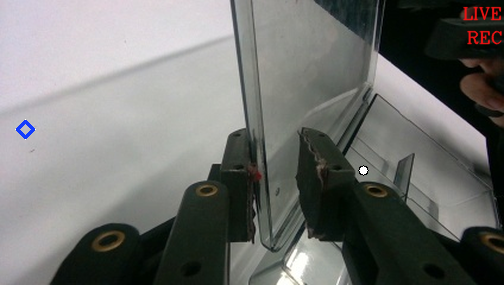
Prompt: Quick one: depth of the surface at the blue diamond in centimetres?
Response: 12.9 centimeters.

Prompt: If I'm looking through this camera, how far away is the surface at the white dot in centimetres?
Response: 22.0 centimeters.

